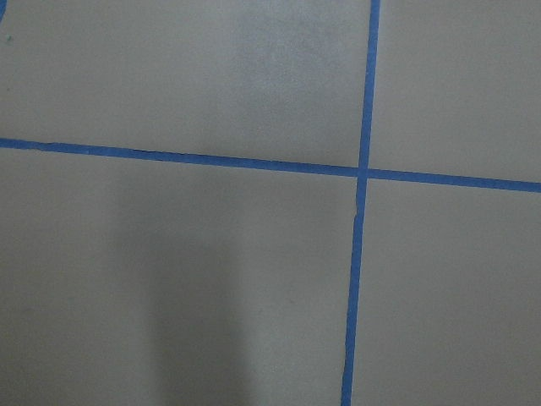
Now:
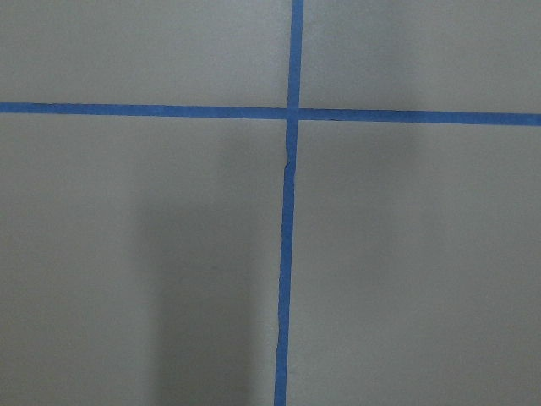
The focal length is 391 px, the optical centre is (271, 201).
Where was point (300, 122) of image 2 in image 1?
[368, 180]
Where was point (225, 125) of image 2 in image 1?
[304, 179]
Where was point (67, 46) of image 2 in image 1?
[167, 103]
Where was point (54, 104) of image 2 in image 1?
[153, 152]
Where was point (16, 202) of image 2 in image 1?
[112, 237]
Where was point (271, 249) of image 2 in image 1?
[341, 287]
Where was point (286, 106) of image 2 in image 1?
[357, 165]
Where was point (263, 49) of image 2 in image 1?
[339, 117]
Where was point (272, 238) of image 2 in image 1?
[342, 277]
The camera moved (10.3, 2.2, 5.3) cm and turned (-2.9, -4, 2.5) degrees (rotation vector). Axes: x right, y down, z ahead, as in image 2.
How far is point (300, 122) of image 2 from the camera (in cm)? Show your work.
Match in image 1: (368, 180)
Lens distortion: small
With the camera's turn undone = (368, 180) rotated by (2.9, 4, -2.5) degrees = (397, 155)
Disparity in x = 397 - 300 = 97 px
Pixels from centre = 397 - 271 = 126 px
Depth = (focal length · move right - pixels from centre · move ahead) / disparity = (391 · 10.3 - 126 · 5.3) / 97 = (4027.3 - 667.8) / 97 = 3359.5 / 97 = 34.6 cm
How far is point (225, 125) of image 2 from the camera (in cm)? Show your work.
Match in image 1: (304, 179)
Lens distortion: small
With the camera's turn undone = (304, 179) rotated by (2.9, 4, -2.5) degrees = (330, 157)
Disparity in x = 330 - 225 = 105 px
Pixels from centre = 330 - 271 = 59 px
Depth = (focal length · move right - pixels from centre · move ahead) / disparity = (391 · 10.3 - 59 · 5.3) / 105 = (4027.3 - 312.7) / 105 = 3714.6 / 105 = 35.4 cm
